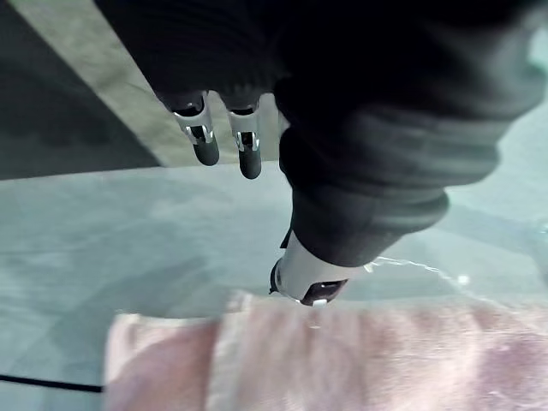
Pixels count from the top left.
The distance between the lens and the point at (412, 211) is 65 millimetres.
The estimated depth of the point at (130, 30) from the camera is 61 millimetres.
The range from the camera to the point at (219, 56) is 67 millimetres.
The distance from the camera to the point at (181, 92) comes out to 85 millimetres.
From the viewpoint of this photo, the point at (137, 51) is 68 millimetres away.
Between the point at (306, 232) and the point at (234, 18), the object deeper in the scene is the point at (306, 232).
